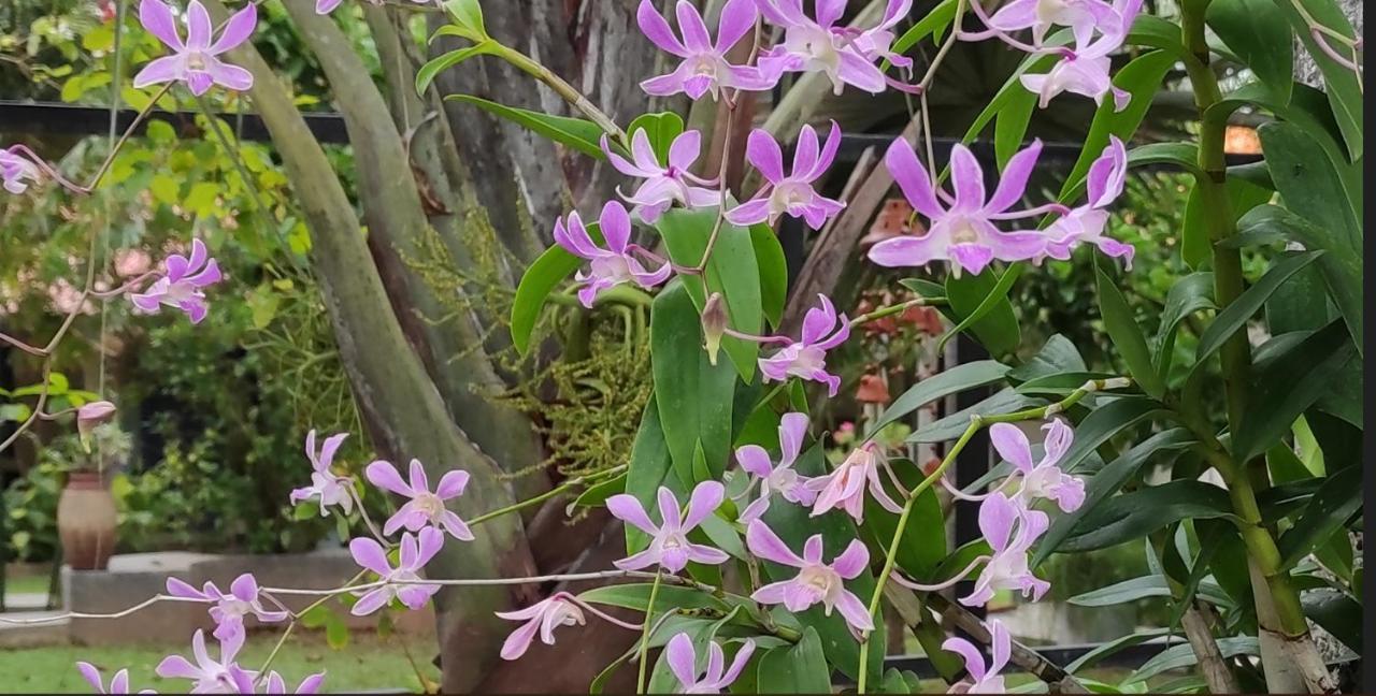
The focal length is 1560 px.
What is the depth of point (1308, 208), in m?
0.717
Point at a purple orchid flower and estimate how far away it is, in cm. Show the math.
Pixel: (963, 212)
Opposite edges: (870, 249), (1062, 206)
Span in the image = sqrt((1062 - 870)^2 + (249 - 206)^2) = 197 px
Physical span ≈ 6.6 cm
Depth = focal length * physical span / span in the image = 1560 * 6.6 / 197 = 52.3 cm
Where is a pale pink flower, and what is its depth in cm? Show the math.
Pixel: (812, 575)
Opposite edges: (746, 540), (873, 618)
Span in the image = sqrt((873 - 746)^2 + (618 - 540)^2) = 149 px
Physical span ≈ 5.7 cm
Depth = focal length * physical span / span in the image = 1560 * 5.7 / 149 = 59.7 cm
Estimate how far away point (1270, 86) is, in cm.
68.7
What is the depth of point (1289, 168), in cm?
72.3
